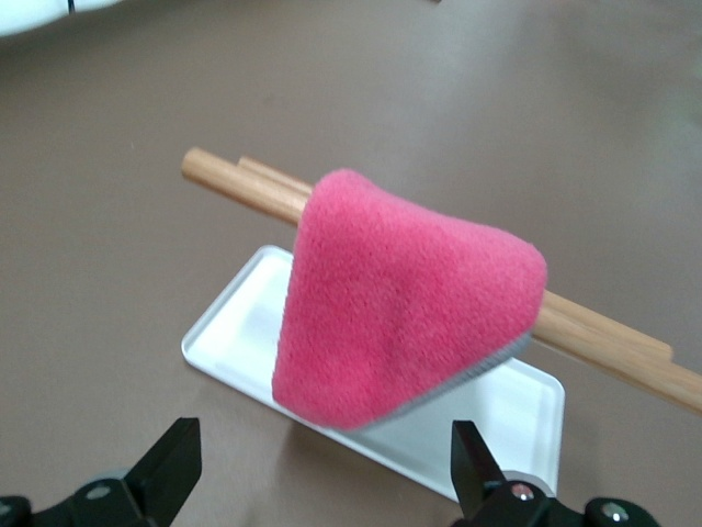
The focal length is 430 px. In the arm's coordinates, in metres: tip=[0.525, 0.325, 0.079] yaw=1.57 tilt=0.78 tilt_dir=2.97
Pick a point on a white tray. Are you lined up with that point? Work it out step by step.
White tray: at (512, 403)
Spot straight below the gripper: (311, 480)
Error right in the picture ≈ 0.133 m
Error up in the picture ≈ 0.051 m
Picture right, in the arm's axes = (cos(yaw), sin(yaw)) = (cos(1.57), sin(1.57)) = (0.001, 1.000)
Picture up, in the arm's axes = (-sin(yaw), cos(yaw)) = (-1.000, 0.001)
Move = error right × picture right + error up × picture up = 0.133 × (0.001, 1.000) + 0.051 × (-1.000, 0.001) = (-0.051, 0.133) m
New position = tip + move = (0.525, 0.325) + (-0.051, 0.133) = (0.474, 0.458) m
Distance to move = √((-0.051)² + 0.133²) = 0.142 m
Lined up (within 0.02 m)? 0.142 ≥ 0.02, so no
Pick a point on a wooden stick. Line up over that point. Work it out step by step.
Wooden stick: at (568, 328)
Spot straight below the gripper: (311, 480)
Error right in the picture ≈ 0.087 m
Error up in the picture ≈ 0.027 m
Picture right, in the arm's axes = (cos(yaw), sin(yaw)) = (cos(1.57), sin(1.57)) = (0.001, 1.000)
Picture up, in the arm's axes = (-sin(yaw), cos(yaw)) = (-1.000, 0.001)
Move = error right × picture right + error up × picture up = 0.087 × (0.001, 1.000) + 0.027 × (-1.000, 0.001) = (-0.027, 0.087) m
New position = tip + move = (0.525, 0.325) + (-0.027, 0.087) = (0.498, 0.412) m
Distance to move = √((-0.027)² + 0.087²) = 0.091 m
Already lined up (within 0.02 m)? 0.091 ≥ 0.02, so no
